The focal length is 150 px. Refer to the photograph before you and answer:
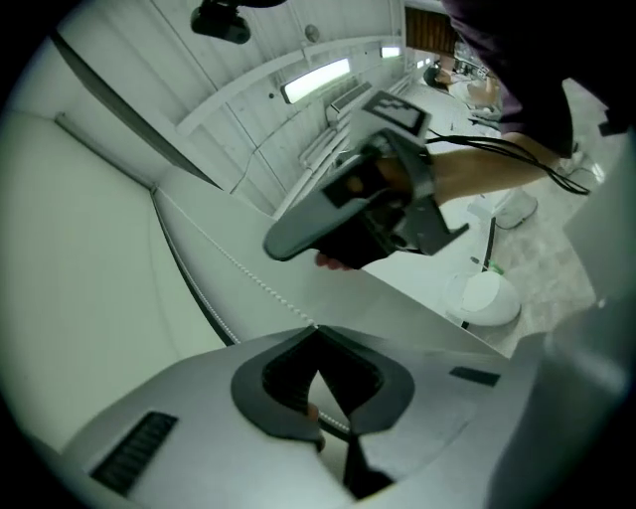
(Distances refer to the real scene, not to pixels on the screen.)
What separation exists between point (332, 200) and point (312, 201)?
0.048 feet

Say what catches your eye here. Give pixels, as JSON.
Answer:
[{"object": "chain", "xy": [238, 263]}, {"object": "blind", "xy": [79, 248]}]

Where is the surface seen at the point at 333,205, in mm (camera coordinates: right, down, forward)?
(11, -37, 104)

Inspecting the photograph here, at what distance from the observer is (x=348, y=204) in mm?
103

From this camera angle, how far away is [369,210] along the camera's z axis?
0.123m

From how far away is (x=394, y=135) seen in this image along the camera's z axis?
3.42 inches

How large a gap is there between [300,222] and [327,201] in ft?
0.082

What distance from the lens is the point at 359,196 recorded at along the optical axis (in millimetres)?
107

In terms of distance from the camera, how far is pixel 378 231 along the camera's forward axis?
136mm

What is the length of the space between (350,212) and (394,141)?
2.53 inches

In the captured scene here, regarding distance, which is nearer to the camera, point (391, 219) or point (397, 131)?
point (397, 131)

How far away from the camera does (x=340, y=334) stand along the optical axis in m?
0.088

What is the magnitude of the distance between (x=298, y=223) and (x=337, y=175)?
1.78 inches

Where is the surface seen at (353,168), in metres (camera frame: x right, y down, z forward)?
(0.026, -0.064, 0.098)

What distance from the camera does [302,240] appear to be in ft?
0.361

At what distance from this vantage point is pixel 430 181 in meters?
0.094
